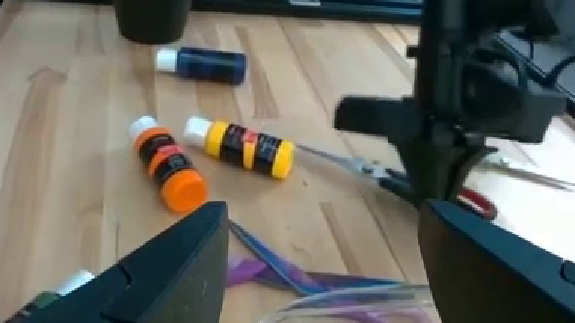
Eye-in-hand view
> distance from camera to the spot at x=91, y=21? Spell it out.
six hundred thirty millimetres
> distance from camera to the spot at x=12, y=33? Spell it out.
five hundred seventy millimetres
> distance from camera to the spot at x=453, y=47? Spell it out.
three hundred forty-five millimetres
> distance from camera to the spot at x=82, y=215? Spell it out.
three hundred seventy-four millimetres
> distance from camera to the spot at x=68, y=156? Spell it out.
four hundred twenty-two millimetres
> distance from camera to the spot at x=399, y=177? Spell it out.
four hundred forty-nine millimetres
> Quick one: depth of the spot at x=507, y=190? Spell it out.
four hundred ninety-five millimetres
